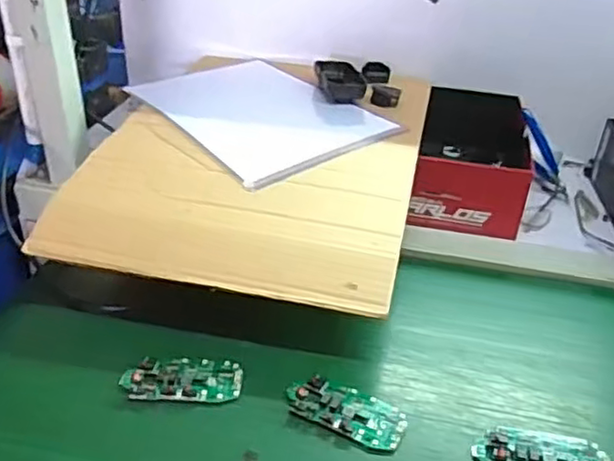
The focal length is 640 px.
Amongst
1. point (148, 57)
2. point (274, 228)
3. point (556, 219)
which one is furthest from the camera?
point (148, 57)

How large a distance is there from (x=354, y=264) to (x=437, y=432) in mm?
159

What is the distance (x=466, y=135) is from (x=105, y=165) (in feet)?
1.720

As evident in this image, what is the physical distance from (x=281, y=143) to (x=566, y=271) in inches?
14.43

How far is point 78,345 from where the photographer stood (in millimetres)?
579

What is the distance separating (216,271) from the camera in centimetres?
58.5

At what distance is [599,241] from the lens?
0.750m

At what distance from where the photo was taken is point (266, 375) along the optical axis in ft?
1.801

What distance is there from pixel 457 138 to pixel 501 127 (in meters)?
0.063

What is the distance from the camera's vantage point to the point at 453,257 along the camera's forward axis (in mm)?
715

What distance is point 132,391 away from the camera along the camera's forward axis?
52.4cm

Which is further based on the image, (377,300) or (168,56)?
(168,56)

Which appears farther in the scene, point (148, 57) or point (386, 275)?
point (148, 57)

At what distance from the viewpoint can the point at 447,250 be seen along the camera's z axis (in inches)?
28.41

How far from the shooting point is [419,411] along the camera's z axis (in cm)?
52.8

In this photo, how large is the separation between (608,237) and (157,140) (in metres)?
0.537

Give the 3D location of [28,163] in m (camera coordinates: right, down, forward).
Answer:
(-0.356, -0.086, 0.814)

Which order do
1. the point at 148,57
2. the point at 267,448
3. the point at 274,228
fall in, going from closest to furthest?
1. the point at 267,448
2. the point at 274,228
3. the point at 148,57

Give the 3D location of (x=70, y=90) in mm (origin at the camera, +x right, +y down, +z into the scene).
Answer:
(-279, -165, 750)

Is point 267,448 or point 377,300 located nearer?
point 267,448

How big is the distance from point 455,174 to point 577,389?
0.278 metres

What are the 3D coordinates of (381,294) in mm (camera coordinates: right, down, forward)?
(65, 56, 554)

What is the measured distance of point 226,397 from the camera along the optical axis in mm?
529
